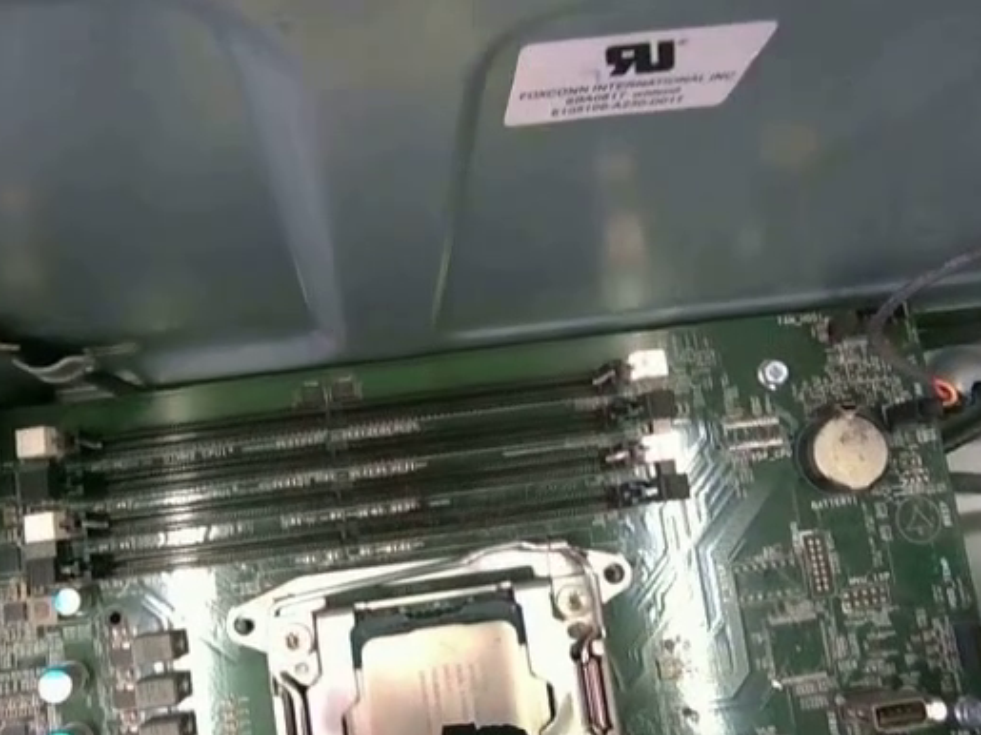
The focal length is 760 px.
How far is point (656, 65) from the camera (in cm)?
9.0
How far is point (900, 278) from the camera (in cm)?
19.5
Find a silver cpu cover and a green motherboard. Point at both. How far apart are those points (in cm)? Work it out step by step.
Silver cpu cover: pixel (397, 654), depth ≈ 18.2 cm
Green motherboard: pixel (753, 459), depth ≈ 20.0 cm
Difference in the image plane ≈ 10.5 cm
Depth difference = 20.0 - 18.2 = 1.8 cm
Total distance = √(difference in the image plane² + depth difference²) = √(10.5² + 1.8²) = 10.7 cm
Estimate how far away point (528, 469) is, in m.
0.195
